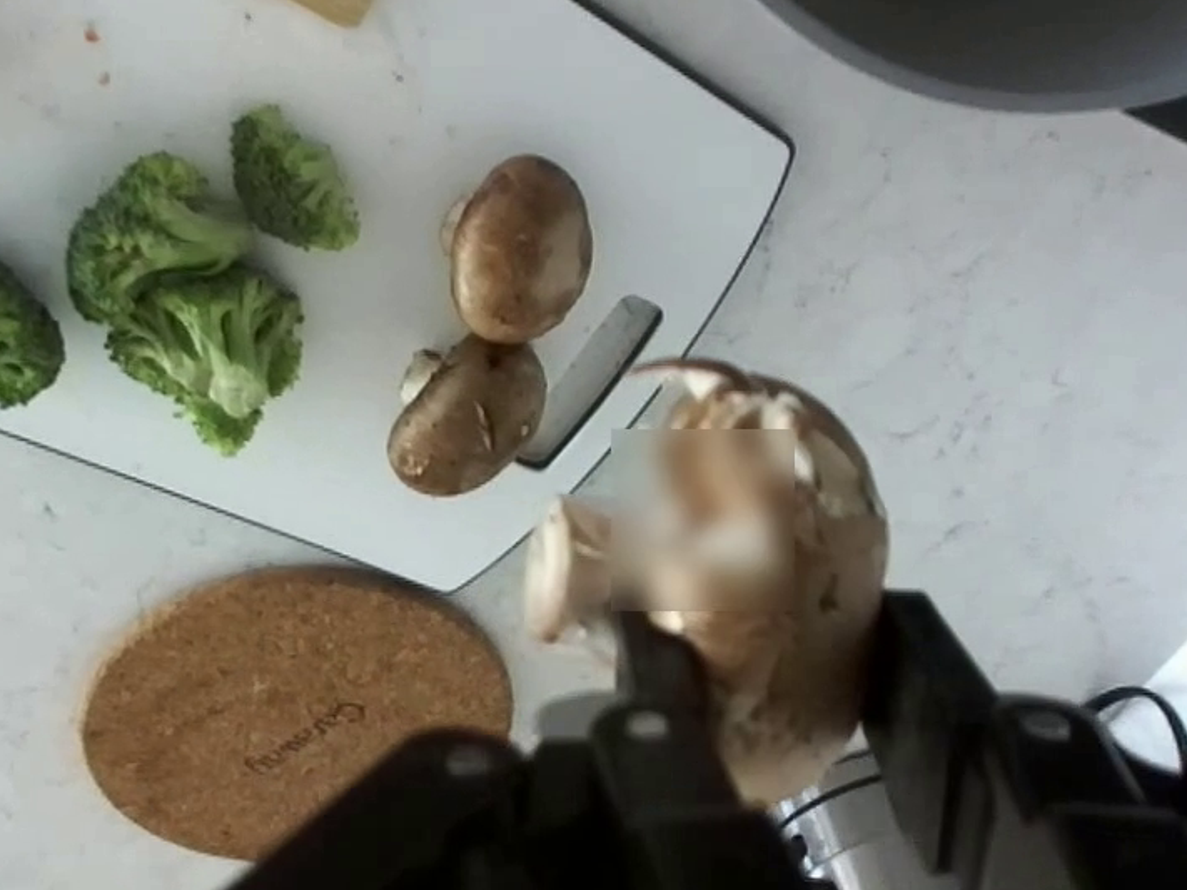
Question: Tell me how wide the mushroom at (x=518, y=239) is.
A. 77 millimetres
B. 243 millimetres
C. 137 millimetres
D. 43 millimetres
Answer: D.

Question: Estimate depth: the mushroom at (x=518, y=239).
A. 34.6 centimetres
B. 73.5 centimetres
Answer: A.

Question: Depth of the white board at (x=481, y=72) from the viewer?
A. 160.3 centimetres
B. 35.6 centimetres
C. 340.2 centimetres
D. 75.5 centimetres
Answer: B.

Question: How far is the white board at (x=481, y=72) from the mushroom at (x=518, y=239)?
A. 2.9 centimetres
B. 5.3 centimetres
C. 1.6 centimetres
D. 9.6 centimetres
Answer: B.

